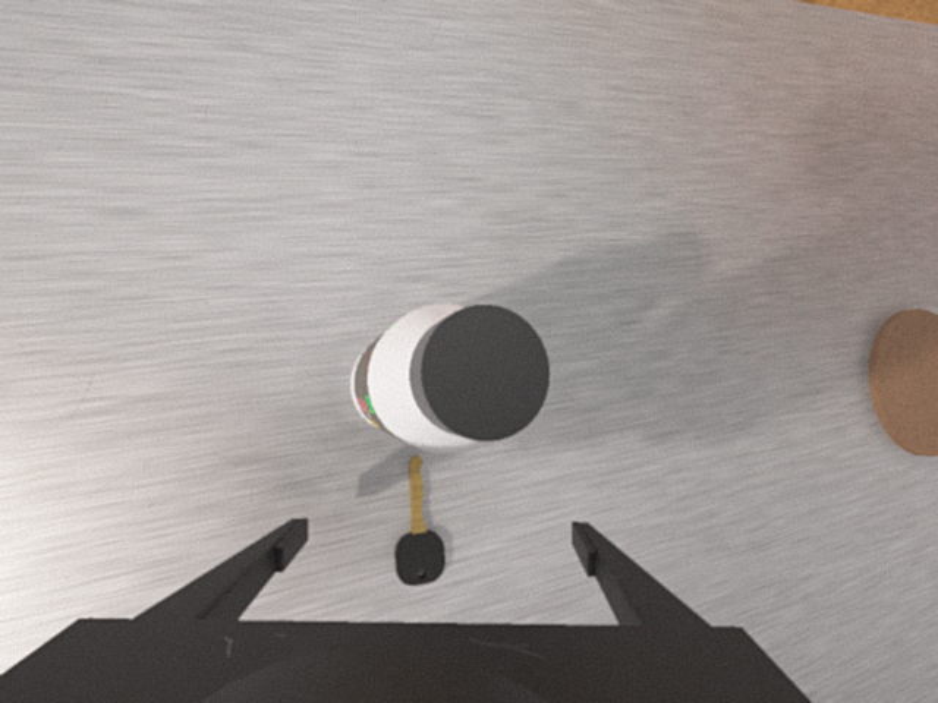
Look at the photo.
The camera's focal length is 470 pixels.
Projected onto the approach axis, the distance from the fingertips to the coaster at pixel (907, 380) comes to 136 millimetres.
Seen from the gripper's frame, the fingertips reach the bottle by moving 7 millimetres to the right, 60 millimetres up and 65 millimetres back.
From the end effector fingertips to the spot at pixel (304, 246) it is 125 millimetres.
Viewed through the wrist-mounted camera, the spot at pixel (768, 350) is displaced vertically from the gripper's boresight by 60 millimetres up.
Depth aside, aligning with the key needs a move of 10 millimetres to the left and 16 millimetres down.
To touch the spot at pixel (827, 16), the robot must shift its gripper 248 millimetres to the right, 281 millimetres up and 157 millimetres forward.
